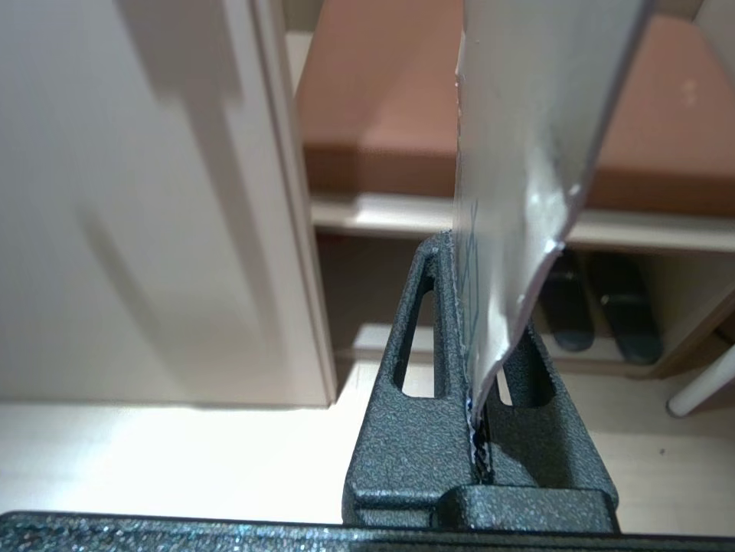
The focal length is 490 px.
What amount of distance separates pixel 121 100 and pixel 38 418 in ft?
2.626

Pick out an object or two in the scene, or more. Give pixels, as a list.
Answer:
- sign [521,168]

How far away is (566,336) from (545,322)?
0.169ft

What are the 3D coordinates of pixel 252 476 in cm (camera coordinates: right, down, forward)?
(-20.6, 36.2, 90.8)

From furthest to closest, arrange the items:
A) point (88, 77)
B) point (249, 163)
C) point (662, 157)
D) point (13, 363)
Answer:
point (13, 363) → point (662, 157) → point (249, 163) → point (88, 77)

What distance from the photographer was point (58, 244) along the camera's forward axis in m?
0.604

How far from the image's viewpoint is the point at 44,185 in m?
0.528

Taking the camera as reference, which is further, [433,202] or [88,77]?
[433,202]

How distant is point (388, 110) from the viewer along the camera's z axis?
68.6 cm

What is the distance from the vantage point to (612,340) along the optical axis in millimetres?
949

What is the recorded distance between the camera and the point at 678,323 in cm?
86.6

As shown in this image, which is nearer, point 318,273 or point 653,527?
point 318,273

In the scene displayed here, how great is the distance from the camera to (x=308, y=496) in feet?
2.901

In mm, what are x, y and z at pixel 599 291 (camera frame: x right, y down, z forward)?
(488, 33, 1001)

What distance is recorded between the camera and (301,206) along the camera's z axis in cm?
54.7

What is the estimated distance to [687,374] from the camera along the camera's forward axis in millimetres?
979

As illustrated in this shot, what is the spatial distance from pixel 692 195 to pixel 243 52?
614 mm

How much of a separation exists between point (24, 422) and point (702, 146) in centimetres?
124.5
